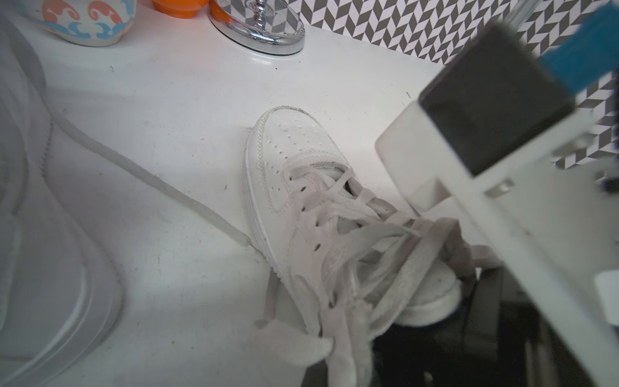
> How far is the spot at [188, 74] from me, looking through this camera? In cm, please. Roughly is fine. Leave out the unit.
26
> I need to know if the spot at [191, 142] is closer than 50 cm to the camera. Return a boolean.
true
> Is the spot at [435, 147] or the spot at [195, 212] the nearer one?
spot at [435, 147]
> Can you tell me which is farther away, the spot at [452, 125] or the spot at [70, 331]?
spot at [70, 331]
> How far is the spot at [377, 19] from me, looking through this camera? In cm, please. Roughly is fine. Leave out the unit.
48
